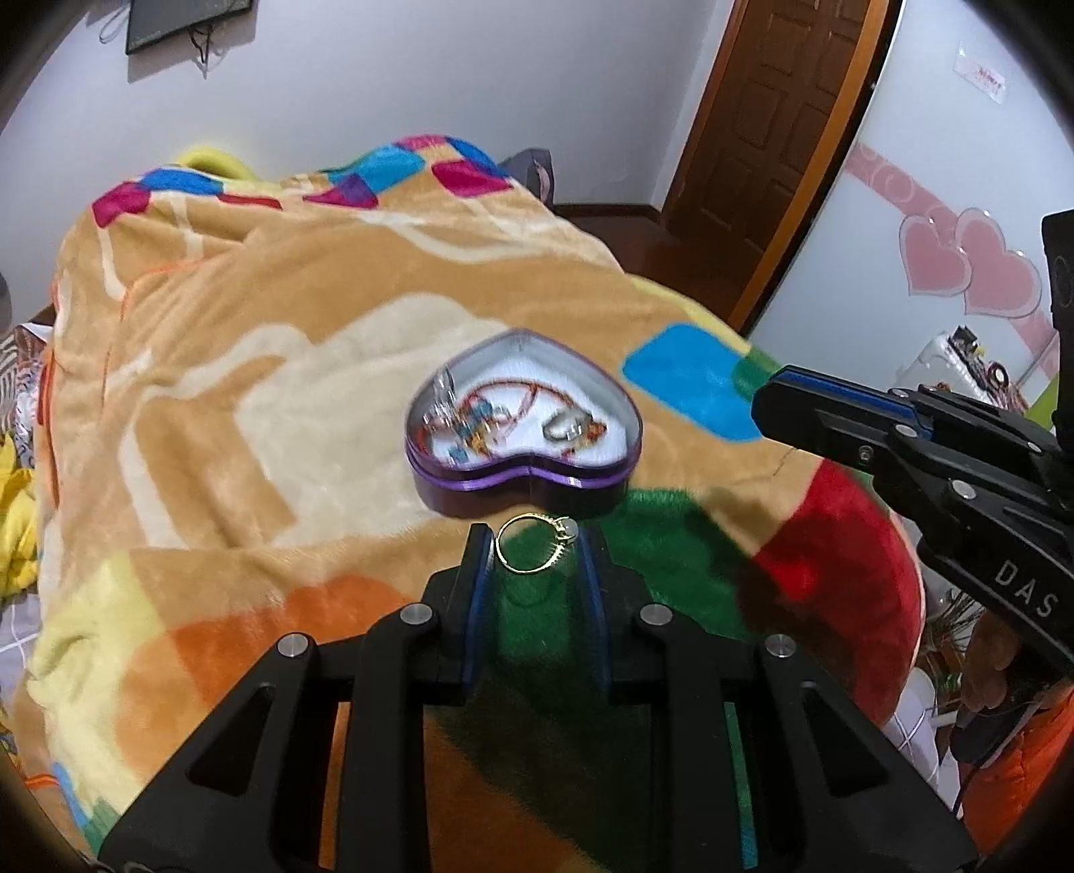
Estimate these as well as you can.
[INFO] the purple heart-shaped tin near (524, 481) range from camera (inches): 6.5
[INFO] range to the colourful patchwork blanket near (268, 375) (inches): 7.9
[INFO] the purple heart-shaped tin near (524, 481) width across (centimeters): 10.0
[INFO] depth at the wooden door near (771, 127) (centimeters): 119.2
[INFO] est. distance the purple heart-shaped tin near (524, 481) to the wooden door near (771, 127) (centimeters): 196.1
